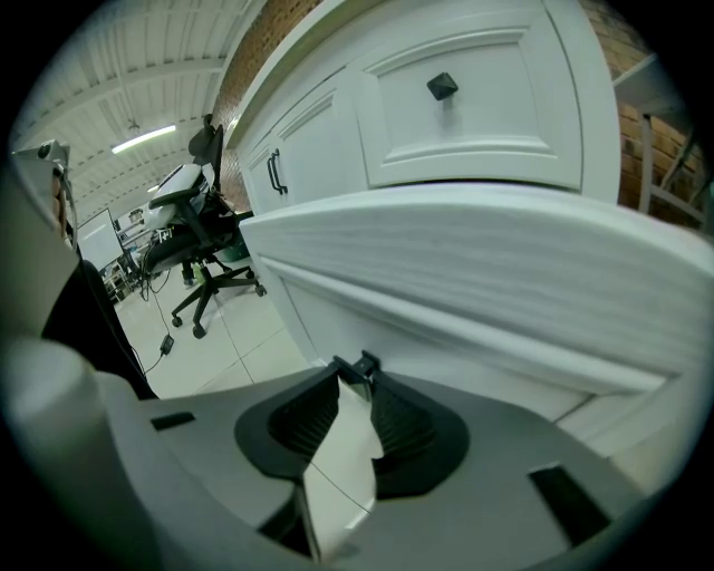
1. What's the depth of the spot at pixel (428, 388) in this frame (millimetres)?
73 millimetres.
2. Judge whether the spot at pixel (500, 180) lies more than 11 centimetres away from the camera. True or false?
True.
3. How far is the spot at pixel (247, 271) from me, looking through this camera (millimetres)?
1138 millimetres.
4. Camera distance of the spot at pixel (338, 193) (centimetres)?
30.3 centimetres.
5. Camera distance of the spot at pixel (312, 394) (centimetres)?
7.6 centimetres.
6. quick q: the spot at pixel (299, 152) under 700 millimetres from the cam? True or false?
True.
